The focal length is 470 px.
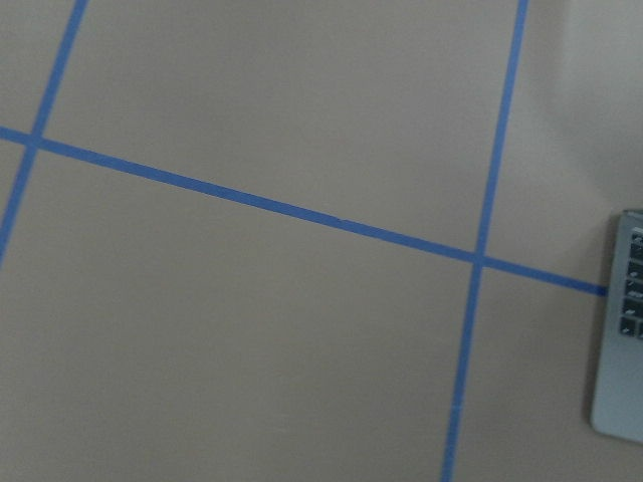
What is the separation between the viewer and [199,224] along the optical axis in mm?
401

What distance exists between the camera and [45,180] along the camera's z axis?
388mm

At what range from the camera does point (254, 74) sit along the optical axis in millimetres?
422

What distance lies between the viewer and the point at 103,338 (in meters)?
0.381

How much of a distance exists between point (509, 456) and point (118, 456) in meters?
0.334

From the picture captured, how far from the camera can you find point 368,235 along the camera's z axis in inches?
16.53

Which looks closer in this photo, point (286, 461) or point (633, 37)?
point (286, 461)

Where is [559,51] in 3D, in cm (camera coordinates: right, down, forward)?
(24.1, -19.4, 47.2)

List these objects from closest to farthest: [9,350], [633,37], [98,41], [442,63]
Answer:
[9,350], [98,41], [442,63], [633,37]

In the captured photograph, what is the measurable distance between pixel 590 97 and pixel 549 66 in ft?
0.173

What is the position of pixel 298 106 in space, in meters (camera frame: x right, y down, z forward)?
(-0.021, -0.124, 0.425)

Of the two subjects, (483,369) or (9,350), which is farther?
(483,369)

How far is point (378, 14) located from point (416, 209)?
19.3cm

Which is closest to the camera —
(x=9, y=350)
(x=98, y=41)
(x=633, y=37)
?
(x=9, y=350)

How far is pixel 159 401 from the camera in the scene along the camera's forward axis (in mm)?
382

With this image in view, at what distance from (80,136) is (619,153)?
1.668 ft

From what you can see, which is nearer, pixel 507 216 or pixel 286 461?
pixel 286 461

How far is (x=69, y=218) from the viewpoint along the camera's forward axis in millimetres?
388

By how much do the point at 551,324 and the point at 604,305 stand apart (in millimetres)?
59

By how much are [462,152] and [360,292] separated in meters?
0.166

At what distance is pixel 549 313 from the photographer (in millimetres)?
435

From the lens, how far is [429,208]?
1.413ft

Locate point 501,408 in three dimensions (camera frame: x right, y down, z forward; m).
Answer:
(0.162, 0.149, 0.419)
